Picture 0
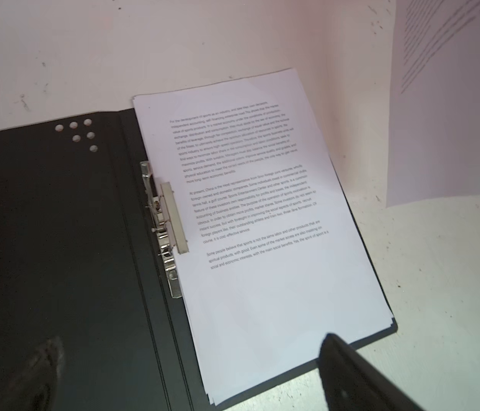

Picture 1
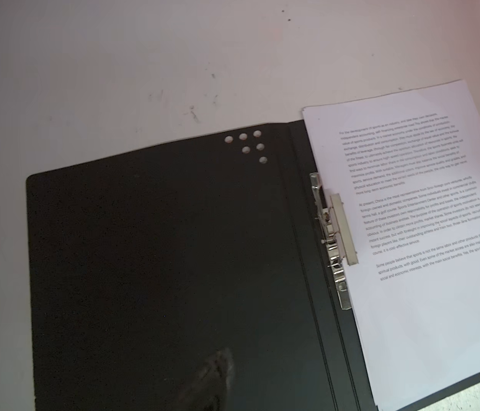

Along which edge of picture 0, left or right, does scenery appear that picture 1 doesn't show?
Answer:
right
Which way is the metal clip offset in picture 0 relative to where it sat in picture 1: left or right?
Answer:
left
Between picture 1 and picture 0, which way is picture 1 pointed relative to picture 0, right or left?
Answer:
left
